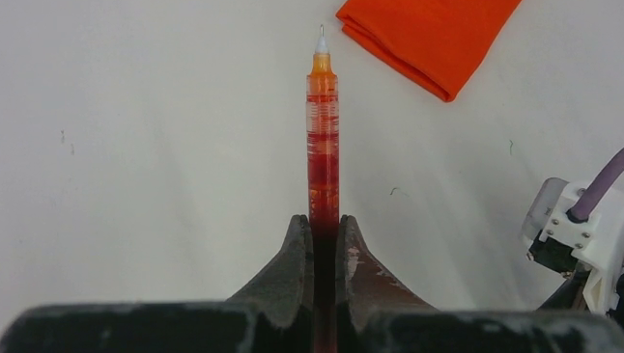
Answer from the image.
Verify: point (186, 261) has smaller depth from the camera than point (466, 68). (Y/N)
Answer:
Y.
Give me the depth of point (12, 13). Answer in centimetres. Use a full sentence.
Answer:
Point (12, 13) has a depth from the camera of 42.7 centimetres.
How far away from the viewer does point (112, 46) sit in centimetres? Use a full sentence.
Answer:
The distance from the camera to point (112, 46) comes out to 42.2 centimetres.
